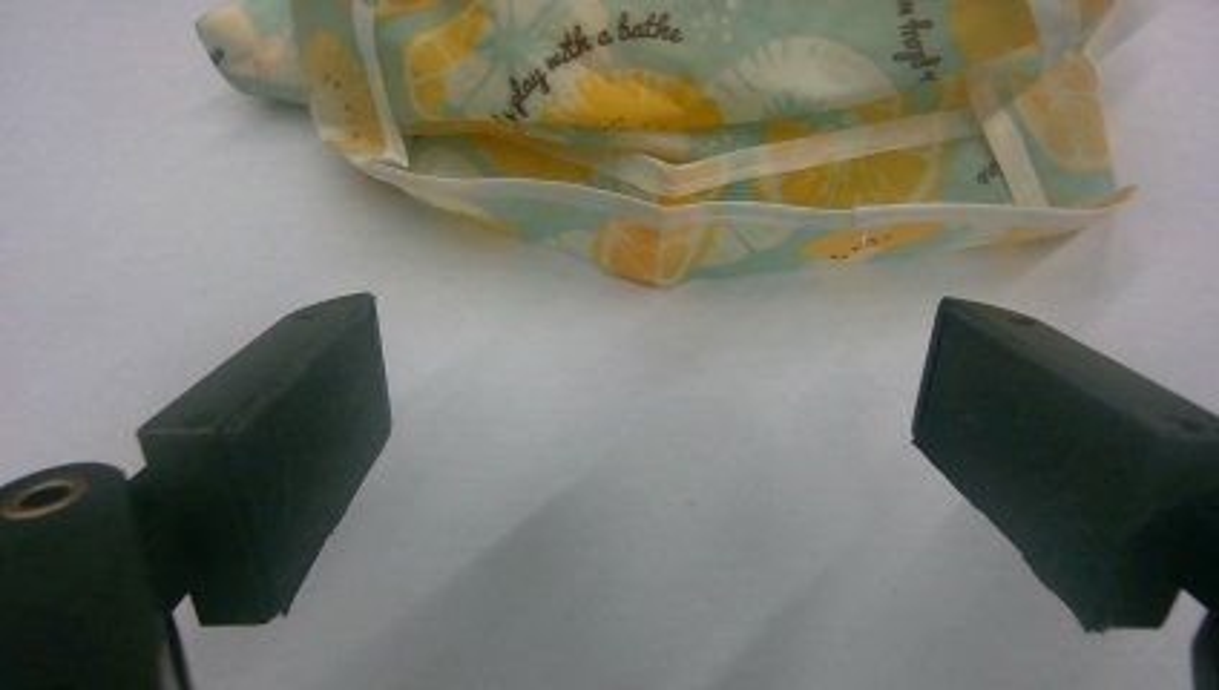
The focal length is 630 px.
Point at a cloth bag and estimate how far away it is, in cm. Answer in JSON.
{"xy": [691, 130], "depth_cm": 13.7}
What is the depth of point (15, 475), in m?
0.13
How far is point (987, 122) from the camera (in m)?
0.15
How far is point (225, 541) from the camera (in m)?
0.06
